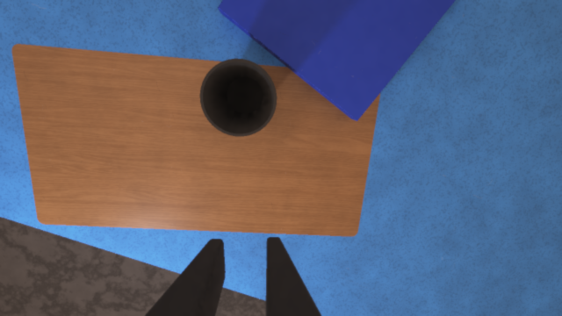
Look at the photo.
the cup forward separation from the jaw tips along the tool axis	30.8cm
the spot at [320, 105] forward separation from the jaw tips along the tool axis	31.4cm
the spot at [351, 32] forward separation from the jaw tips along the tool axis	28.1cm
the spot at [399, 178] forward separation from the jaw tips along the tool axis	32.2cm
